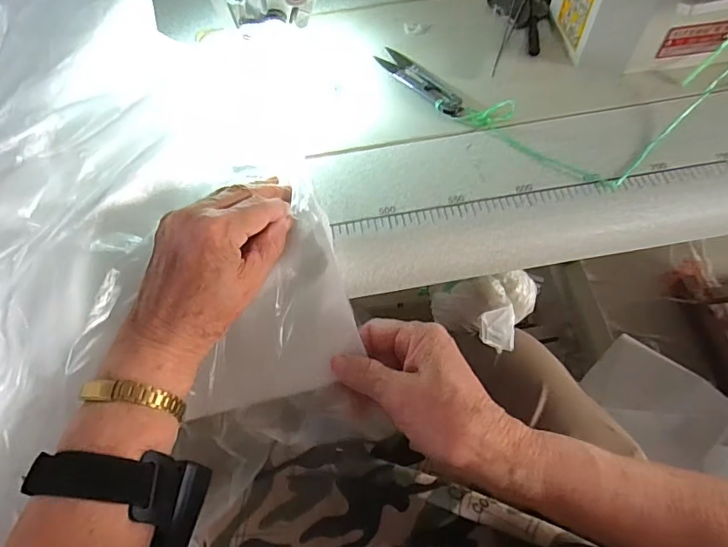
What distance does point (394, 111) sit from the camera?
1.309 ft

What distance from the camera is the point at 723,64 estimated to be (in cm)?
37.7

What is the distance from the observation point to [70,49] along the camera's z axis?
349 mm

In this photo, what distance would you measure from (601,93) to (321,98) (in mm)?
224

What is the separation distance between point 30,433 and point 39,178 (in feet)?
0.500

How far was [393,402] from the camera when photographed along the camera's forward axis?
0.277m

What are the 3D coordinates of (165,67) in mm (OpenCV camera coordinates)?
(-154, -160, 384)

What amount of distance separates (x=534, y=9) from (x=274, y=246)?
0.326 metres

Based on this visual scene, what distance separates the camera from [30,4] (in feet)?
1.215

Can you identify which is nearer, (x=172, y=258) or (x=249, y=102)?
(x=172, y=258)

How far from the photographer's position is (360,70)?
42.1cm

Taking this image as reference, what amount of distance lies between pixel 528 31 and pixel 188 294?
0.364m

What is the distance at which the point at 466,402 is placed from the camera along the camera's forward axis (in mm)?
266

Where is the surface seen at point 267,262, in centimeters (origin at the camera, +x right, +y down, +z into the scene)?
(-6.2, -0.7, 32.1)

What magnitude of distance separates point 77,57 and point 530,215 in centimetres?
33.8

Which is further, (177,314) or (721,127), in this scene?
(721,127)

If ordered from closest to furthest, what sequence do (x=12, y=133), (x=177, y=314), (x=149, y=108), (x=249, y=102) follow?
(x=177, y=314) → (x=12, y=133) → (x=149, y=108) → (x=249, y=102)

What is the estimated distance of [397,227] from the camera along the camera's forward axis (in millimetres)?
345

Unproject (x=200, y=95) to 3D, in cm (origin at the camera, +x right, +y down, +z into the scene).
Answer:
(-12.6, -13.7, 38.1)

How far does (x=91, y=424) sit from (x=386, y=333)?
0.560 ft

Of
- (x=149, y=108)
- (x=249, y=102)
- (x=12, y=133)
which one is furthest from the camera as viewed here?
(x=249, y=102)

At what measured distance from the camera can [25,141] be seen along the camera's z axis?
0.311 meters
